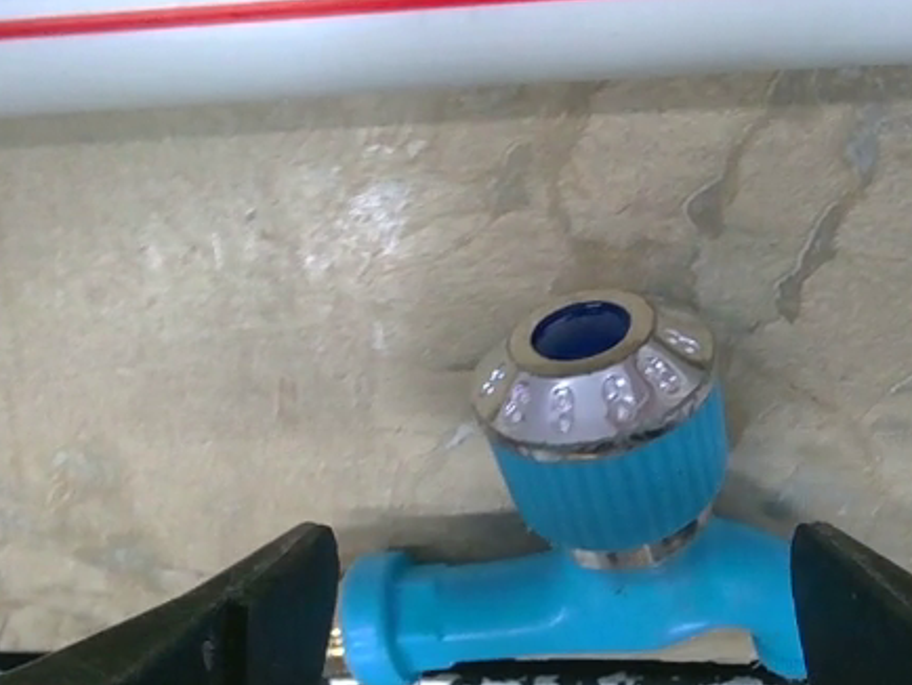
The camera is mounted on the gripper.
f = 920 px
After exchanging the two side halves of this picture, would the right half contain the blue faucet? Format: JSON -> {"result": "no"}
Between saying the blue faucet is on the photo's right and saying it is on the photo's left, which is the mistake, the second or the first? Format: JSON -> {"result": "the second"}
